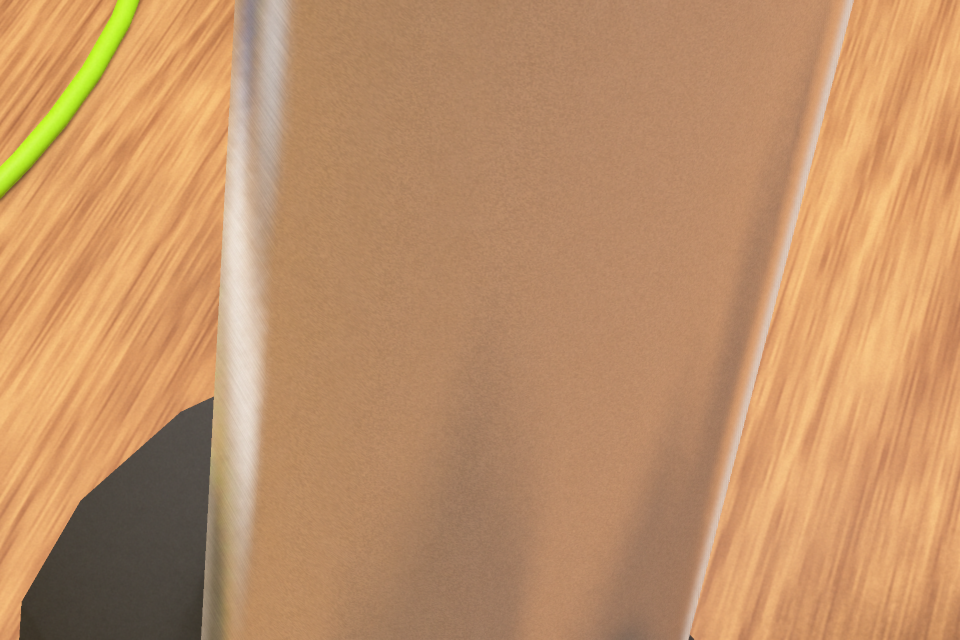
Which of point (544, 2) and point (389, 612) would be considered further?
point (389, 612)

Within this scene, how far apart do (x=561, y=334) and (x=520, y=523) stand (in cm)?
3.2

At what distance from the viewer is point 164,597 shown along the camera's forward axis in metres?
0.362

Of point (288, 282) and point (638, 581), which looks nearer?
point (288, 282)

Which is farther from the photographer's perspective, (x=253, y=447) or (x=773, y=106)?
(x=253, y=447)

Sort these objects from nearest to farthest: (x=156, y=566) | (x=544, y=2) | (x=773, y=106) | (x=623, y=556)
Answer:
(x=544, y=2) < (x=773, y=106) < (x=623, y=556) < (x=156, y=566)

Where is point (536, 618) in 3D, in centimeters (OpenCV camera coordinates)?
(0.8, 4.0, 30.6)

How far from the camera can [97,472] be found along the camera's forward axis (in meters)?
0.560

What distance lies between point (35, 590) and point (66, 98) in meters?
0.295

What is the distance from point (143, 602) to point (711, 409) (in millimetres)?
113

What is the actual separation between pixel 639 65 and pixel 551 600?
0.087 meters

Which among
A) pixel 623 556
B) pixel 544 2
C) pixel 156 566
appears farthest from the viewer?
pixel 156 566

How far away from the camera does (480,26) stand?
24.6 centimetres

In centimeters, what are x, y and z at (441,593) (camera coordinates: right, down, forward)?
(-0.5, 3.6, 30.2)

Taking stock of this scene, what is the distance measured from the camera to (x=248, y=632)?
32.6 cm

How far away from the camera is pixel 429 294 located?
27.0 centimetres

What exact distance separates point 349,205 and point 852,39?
435mm

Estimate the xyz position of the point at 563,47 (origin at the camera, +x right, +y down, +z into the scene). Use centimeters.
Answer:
(0.9, -2.9, 24.5)

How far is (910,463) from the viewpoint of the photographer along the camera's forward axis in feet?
1.834

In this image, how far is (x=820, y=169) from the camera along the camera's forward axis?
0.637 metres

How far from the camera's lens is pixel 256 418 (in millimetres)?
302

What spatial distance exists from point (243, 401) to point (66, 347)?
0.968 feet

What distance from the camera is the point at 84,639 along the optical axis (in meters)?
0.372
